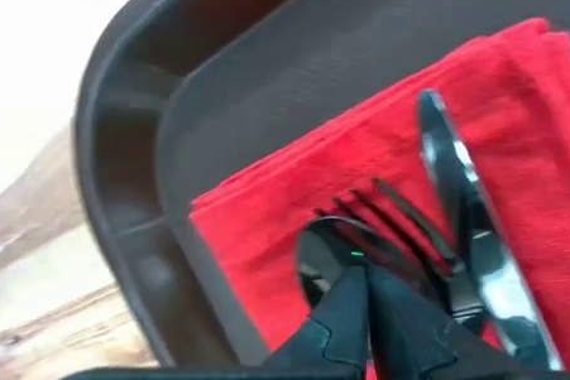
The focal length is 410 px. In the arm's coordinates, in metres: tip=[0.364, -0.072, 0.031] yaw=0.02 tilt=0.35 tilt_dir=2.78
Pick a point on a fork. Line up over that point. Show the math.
Fork: at (465, 293)
Spot straight below the gripper: (383, 269)
Error right in the image: about 0.024 m
Error up in the image: about -0.005 m
Image right, in the arm's axes = (cos(yaw), sin(yaw)) = (cos(0.02), sin(0.02)) = (1.000, 0.020)
Image up, in the arm's axes = (-sin(yaw), cos(yaw)) = (-0.020, 1.000)
Move = error right * image right + error up * image up = 0.024 * (1.000, 0.020) + (-0.005) * (-0.020, 1.000) = (0.024, -0.005) m
New position = tip + move = (0.364, -0.072) + (0.024, -0.005) = (0.388, -0.077) m
Distance to move = sqrt(0.024^2 + (-0.005)^2) = 0.025 m
Lined up to begin with (within 0.02 m)? 0.025 >= 0.02, so no
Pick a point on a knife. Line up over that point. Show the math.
Knife: at (472, 244)
Spot straight below the gripper: (383, 269)
Error right in the image: about 0.024 m
Error up in the image: about 0.010 m
Image right, in the arm's axes = (cos(yaw), sin(yaw)) = (cos(0.02), sin(0.02)) = (1.000, 0.020)
Image up, in the arm's axes = (-sin(yaw), cos(yaw)) = (-0.020, 1.000)
Move = error right * image right + error up * image up = 0.024 * (1.000, 0.020) + 0.010 * (-0.020, 1.000) = (0.024, 0.010) m
New position = tip + move = (0.364, -0.072) + (0.024, 0.010) = (0.388, -0.062) m
Distance to move = sqrt(0.024^2 + 0.010^2) = 0.026 m
Lined up to begin with (within 0.02 m)? 0.026 >= 0.02, so no
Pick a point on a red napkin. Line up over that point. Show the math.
Red napkin: at (535, 201)
Spot straight below the gripper: (383, 269)
Error right in the image: about 0.039 m
Error up in the image: about 0.023 m
Image right, in the arm's axes = (cos(yaw), sin(yaw)) = (cos(0.02), sin(0.02)) = (1.000, 0.020)
Image up, in the arm's axes = (-sin(yaw), cos(yaw)) = (-0.020, 1.000)
Move = error right * image right + error up * image up = 0.039 * (1.000, 0.020) + 0.023 * (-0.020, 1.000) = (0.039, 0.024) m
New position = tip + move = (0.364, -0.072) + (0.039, 0.024) = (0.403, -0.048) m
Distance to move = sqrt(0.039^2 + 0.024^2) = 0.046 m
Lined up to begin with (within 0.02 m)? 0.046 >= 0.02, so no
